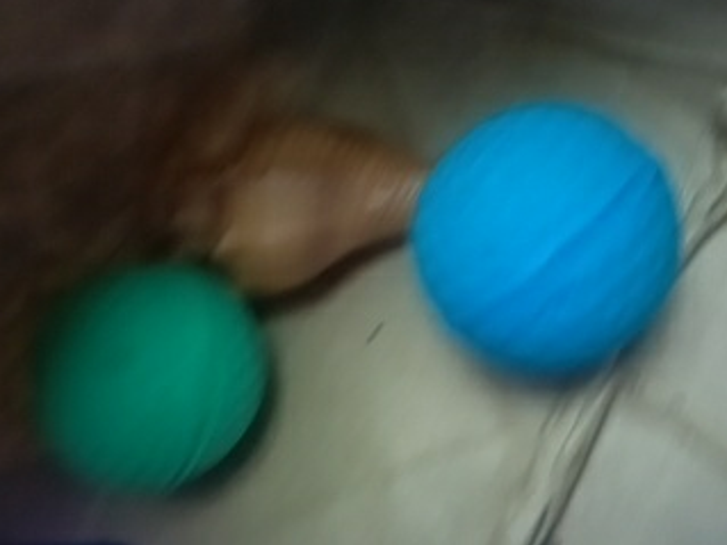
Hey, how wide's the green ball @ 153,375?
4.0 centimetres.
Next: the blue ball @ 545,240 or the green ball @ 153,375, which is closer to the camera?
The blue ball.
